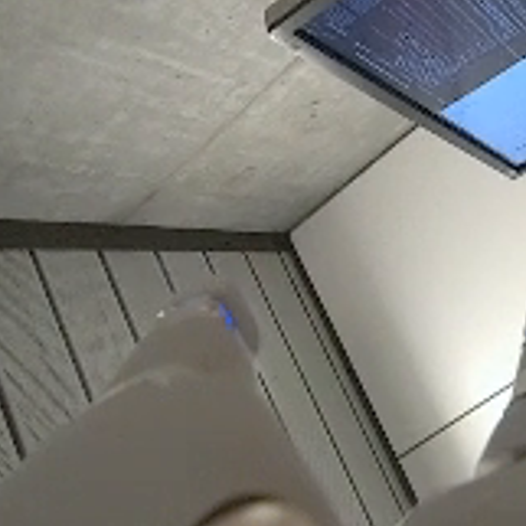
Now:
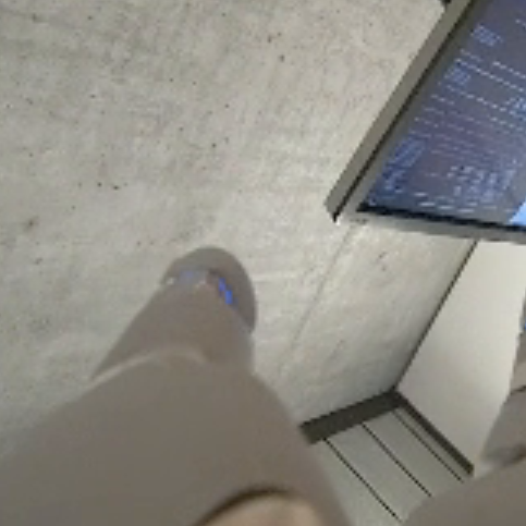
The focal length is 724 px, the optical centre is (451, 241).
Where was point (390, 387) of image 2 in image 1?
[284, 230]
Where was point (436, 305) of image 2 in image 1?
[354, 171]
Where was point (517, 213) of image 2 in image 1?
[449, 108]
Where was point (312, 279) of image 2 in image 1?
[240, 94]
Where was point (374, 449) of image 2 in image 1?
[247, 278]
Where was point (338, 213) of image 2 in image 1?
[274, 27]
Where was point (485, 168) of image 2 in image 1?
[430, 49]
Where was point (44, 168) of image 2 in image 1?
out of view
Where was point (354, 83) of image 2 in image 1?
out of view
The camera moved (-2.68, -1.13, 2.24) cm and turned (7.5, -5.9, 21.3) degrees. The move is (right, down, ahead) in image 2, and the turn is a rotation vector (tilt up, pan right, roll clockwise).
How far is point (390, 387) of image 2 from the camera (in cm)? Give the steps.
Match in image 1: (284, 230)
Lens distortion: small, but non-square pixels can throw off triangulation
Depth by eye ≈ 270.0 cm
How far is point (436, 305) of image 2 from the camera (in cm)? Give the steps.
Match in image 1: (354, 171)
Lens distortion: small, but non-square pixels can throw off triangulation
Depth by eye ≈ 259.6 cm
